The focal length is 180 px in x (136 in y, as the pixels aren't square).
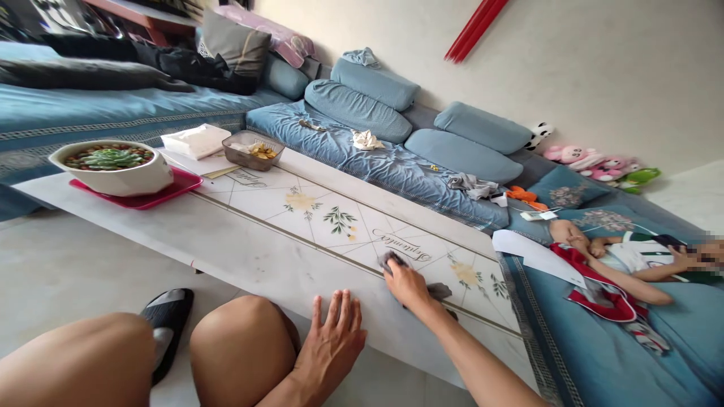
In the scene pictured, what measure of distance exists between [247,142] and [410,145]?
1152 millimetres

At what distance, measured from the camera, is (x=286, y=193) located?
569 mm

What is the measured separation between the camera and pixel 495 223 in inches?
41.70

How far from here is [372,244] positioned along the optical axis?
0.523m

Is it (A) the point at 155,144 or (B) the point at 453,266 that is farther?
(A) the point at 155,144

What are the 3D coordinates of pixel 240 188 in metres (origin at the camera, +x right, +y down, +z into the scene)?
(-0.339, -0.054, 0.529)

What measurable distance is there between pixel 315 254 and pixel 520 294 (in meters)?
0.979

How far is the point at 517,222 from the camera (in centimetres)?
112.4

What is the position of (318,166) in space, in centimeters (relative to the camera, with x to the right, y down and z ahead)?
(-14.4, -19.7, 72.6)

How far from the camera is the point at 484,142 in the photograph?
4.253ft

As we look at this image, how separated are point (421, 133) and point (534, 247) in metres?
1.189

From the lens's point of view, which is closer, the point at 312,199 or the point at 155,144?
the point at 312,199

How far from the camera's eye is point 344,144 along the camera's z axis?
1077 mm

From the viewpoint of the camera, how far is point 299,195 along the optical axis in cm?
57.6

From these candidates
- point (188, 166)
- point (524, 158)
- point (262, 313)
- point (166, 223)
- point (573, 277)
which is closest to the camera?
point (262, 313)

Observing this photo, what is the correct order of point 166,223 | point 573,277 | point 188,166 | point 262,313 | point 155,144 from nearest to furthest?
point 262,313
point 166,223
point 188,166
point 155,144
point 573,277

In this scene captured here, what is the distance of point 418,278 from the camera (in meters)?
0.404

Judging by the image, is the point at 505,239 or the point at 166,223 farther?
the point at 505,239

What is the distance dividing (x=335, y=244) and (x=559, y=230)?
4.561ft

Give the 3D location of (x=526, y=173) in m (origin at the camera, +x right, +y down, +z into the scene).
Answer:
(1.375, -0.304, 1.400)

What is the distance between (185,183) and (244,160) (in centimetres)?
17.7

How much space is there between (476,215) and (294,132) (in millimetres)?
1262

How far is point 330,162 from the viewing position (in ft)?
3.535
